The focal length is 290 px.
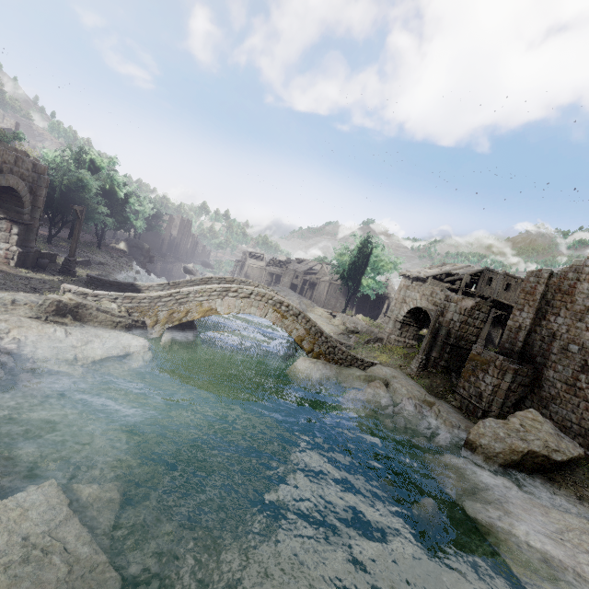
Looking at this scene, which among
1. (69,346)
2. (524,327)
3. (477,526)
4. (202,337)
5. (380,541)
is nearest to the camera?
(380,541)

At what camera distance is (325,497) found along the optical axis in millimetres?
9750

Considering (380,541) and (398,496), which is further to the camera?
(398,496)

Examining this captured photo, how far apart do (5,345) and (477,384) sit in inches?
867

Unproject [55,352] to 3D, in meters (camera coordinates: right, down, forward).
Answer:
(-9.45, 2.31, 11.66)

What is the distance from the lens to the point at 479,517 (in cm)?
957

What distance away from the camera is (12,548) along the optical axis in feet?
18.1

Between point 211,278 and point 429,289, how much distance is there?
17916mm

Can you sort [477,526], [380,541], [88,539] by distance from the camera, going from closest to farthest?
[88,539], [380,541], [477,526]

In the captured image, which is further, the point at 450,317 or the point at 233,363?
the point at 450,317

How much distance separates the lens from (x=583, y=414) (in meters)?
14.4

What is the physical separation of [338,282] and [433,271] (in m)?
21.1

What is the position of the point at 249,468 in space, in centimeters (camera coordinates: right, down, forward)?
(-155, 605, 1021)

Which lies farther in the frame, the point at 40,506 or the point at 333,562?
the point at 333,562

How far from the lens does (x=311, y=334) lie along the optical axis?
65.0 ft

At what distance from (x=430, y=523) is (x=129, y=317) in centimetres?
1567

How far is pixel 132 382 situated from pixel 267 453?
21.5 ft

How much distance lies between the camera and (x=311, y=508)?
9.16 metres

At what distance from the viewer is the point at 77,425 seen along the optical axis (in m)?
9.45

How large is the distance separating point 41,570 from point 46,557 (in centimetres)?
22

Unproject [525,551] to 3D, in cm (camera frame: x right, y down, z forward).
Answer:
(672, 747, 855)

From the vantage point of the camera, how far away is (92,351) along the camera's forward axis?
495 inches

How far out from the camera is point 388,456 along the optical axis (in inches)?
500
